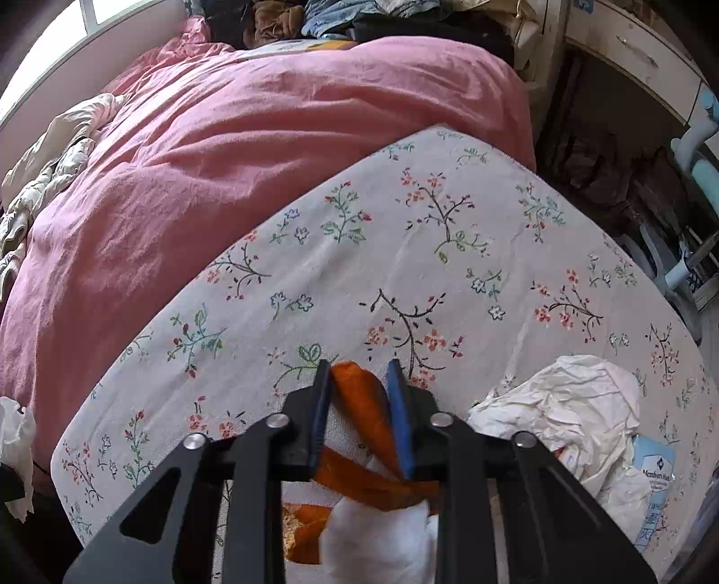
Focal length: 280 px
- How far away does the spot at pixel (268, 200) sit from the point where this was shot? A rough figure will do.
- 7in
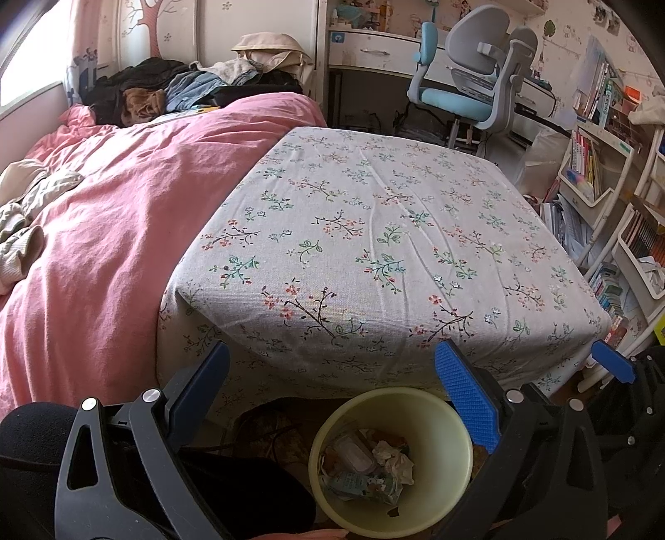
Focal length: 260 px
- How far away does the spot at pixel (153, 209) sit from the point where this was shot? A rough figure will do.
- 9in
